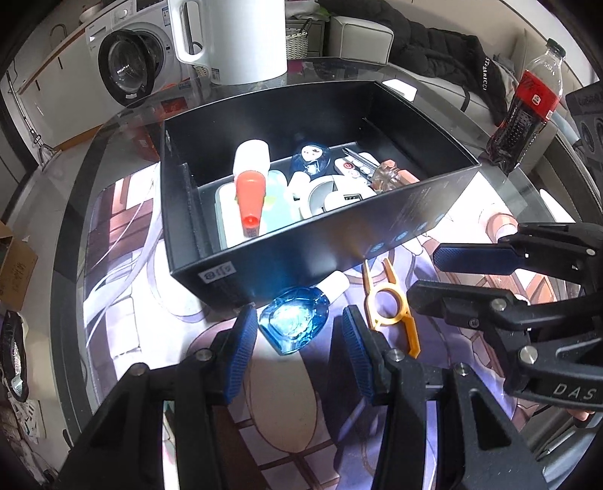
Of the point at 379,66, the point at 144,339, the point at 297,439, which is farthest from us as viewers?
the point at 379,66

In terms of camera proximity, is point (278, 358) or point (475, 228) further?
point (475, 228)

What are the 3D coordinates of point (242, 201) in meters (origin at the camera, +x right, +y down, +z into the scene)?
(-0.031, -0.026, 0.121)

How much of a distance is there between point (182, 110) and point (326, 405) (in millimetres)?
398

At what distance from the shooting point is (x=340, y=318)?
0.14 m

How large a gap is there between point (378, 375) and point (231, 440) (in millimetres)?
99

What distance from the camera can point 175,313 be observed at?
13.2cm

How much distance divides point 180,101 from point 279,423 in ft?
1.43

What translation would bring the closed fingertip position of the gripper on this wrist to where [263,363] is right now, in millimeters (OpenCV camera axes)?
(-21, 30, -9)

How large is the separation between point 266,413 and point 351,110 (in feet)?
0.77

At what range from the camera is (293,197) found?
6.29 inches

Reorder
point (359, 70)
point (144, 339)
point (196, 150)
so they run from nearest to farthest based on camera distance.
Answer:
point (144, 339) → point (196, 150) → point (359, 70)

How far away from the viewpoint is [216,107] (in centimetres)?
12.7

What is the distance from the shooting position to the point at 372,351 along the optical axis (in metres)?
0.08

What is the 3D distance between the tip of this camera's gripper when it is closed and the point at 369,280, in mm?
49

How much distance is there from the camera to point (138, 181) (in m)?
0.19

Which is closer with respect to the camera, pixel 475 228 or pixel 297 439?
pixel 297 439

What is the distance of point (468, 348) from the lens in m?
0.12

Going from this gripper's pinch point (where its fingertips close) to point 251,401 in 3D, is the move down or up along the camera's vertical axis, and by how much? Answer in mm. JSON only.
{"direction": "down", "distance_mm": 52}

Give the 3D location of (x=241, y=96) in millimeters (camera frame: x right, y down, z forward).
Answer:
(-40, -104, 128)

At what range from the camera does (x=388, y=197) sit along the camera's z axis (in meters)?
0.09

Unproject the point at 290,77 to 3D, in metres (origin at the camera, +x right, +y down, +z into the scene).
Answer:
(-0.017, -0.302, 0.320)

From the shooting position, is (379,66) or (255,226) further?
(379,66)

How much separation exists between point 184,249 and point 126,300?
0.10 metres

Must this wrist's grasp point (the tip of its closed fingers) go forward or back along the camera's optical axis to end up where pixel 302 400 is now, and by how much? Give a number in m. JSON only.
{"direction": "back", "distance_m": 0.019}

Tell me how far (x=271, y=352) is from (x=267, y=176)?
0.380 feet

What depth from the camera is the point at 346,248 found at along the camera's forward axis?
115 mm
